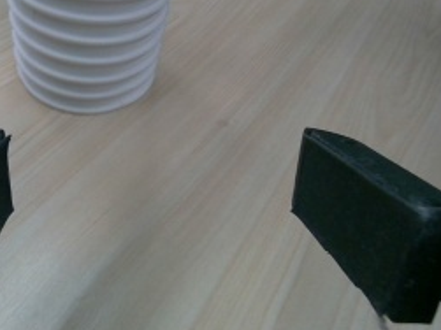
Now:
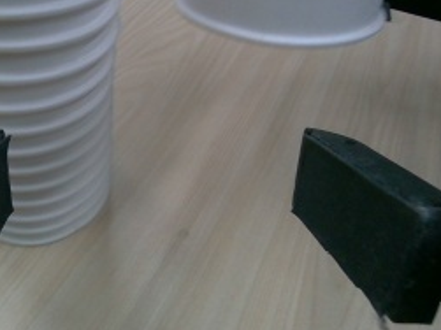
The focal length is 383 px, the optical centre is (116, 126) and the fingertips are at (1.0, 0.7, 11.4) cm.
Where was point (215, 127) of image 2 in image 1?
[258, 43]
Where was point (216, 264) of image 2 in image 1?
[253, 150]
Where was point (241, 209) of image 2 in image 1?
[279, 112]
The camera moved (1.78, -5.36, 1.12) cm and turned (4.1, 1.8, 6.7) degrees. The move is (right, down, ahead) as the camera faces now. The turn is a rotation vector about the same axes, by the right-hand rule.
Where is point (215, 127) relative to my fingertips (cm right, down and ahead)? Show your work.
Match in image 1: (258, 43)
Lens distortion: small
With the camera's turn undone = (258, 43) rotated by (-4.1, -1.8, -6.7) degrees = (234, 57)
Shift in y = 57 - 127 = -70 px
Pixels from centre = 57 - 126 = -69 px
Depth = (focal length * move down - pixels from centre * move ahead) / shift = (383 * (-5.36) - (-69) * 1.12) / (-70) = (-2052.88 - (-77.28)) / (-70) = -1975.6 / (-70) = 28.2 cm
Right of the camera = (x - centre x) * depth / focal length = (215 - 116) * 28.2 / 383 = 7.3 cm
Down from the camera = (y - centre y) * depth / focal length = (127 - 126) * 28.2 / 383 = 0.1 cm
Offset = (right, down, depth) - fingertips = (7.3, 0.1, 28.2) - (1.0, 0.7, 11.4) = (6.3, -0.6, 16.8) cm
Between the fingers? no
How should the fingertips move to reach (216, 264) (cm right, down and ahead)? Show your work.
Match in image 1: (253, 150)
Lens distortion: small
With the camera's turn undone = (253, 150) rotated by (-4.1, -1.8, -6.7) degrees = (244, 162)
Shift in y = 162 - 264 = -102 px
Pixels from centre = 162 - 126 = 36 px
Depth = (focal length * move down - pixels from centre * move ahead) / shift = (383 * (-5.36) - 36 * 1.12) / (-102) = (-2052.88 - 40.32) / (-102) = -2093.2 / (-102) = 20.5 cm
Right of the camera = (x - centre x) * depth / focal length = (216 - 116) * 20.5 / 383 = 5.4 cm
Down from the camera = (y - centre y) * depth / focal length = (264 - 126) * 20.5 / 383 = 7.4 cm
Offset = (right, down, depth) - fingertips = (5.4, 7.4, 20.5) - (1.0, 0.7, 11.4) = (4.4, 6.7, 9.1) cm
Between the fingers? no
